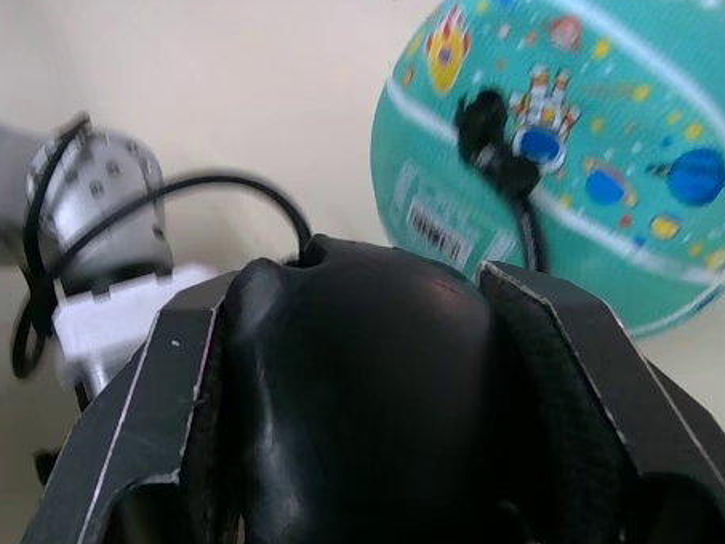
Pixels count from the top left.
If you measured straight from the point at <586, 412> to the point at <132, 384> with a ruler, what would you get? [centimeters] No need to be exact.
5 centimeters
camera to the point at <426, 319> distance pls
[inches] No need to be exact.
3 inches
